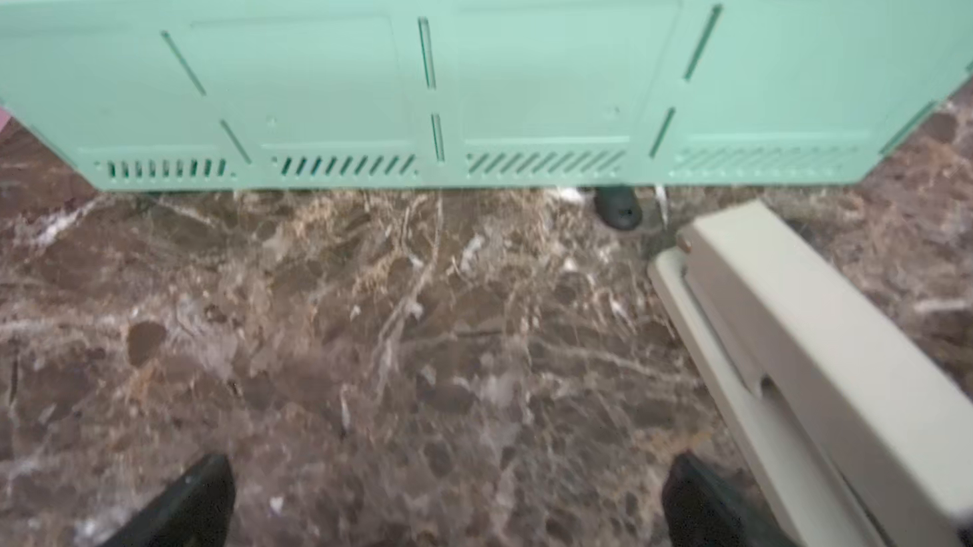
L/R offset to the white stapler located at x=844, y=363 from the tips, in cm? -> Close to 9.3 cm to the right.
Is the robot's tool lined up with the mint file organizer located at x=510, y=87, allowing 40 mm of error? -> no
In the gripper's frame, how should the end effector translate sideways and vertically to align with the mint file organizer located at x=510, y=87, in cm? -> You'd move 2.1 cm to the right and 5.9 cm up.
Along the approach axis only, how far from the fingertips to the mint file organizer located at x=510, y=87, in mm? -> Roughly 85 mm ahead of the tips.
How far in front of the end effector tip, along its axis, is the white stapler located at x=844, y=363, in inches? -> Estimated 0.6 in.
